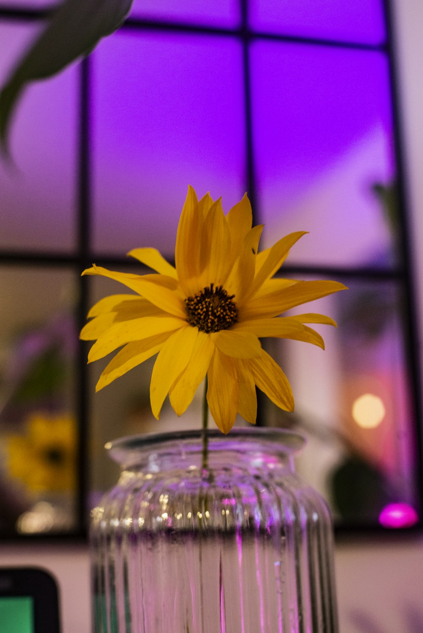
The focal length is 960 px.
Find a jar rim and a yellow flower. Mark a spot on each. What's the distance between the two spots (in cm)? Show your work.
Jar rim: pixel (215, 440), depth ≈ 31.4 cm
Yellow flower: pixel (206, 314), depth ≈ 29.5 cm
Offset across the image ≈ 4.1 cm
Depth offset = 31.4 - 29.5 = 1.9 cm
Distance = √(offset across the image² + depth offset²) = √(4.1² + 1.9²) = 4.5 cm
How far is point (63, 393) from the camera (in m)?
0.400
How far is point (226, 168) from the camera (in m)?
0.441
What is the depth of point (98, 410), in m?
0.400
